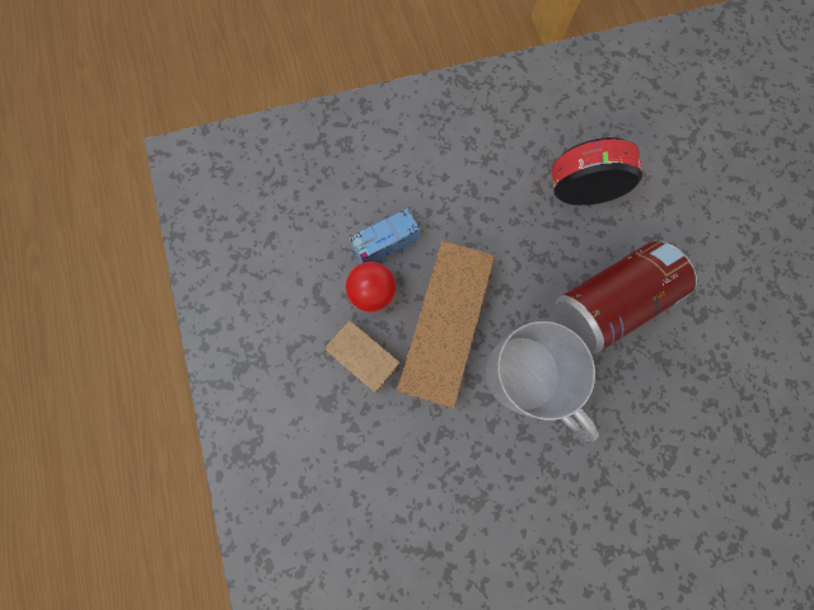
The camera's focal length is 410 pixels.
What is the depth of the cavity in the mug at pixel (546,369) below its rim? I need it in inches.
2.8
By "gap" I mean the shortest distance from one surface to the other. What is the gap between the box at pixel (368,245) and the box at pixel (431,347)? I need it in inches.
1.0
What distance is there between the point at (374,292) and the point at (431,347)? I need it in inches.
3.1
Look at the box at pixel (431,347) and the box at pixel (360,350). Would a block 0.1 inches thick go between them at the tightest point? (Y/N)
Y
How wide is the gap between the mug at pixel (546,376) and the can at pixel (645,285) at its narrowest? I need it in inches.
0.8
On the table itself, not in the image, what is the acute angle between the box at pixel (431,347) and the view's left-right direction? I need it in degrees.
73
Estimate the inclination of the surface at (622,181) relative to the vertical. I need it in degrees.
0
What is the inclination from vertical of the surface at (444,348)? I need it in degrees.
90
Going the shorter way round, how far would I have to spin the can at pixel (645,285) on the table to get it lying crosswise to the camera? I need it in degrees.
31
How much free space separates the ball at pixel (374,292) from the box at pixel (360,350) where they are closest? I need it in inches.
0.6
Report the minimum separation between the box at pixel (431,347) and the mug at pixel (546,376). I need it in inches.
0.9
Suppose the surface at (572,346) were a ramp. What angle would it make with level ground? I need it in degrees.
88
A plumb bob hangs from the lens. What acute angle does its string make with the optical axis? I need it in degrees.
12
